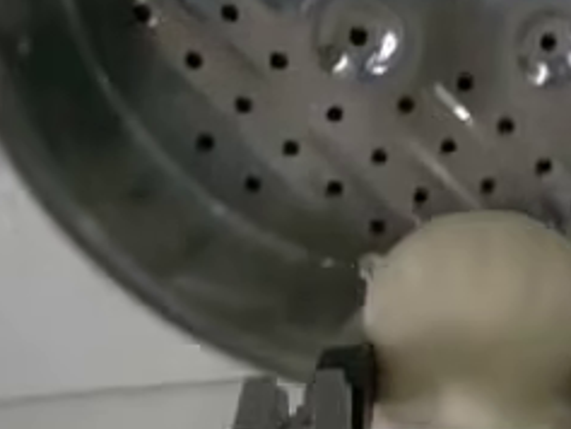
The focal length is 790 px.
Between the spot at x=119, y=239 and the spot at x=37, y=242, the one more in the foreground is the spot at x=119, y=239.
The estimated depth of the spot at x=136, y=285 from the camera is 25.9 cm.
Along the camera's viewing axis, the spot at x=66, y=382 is 56.1 cm out.
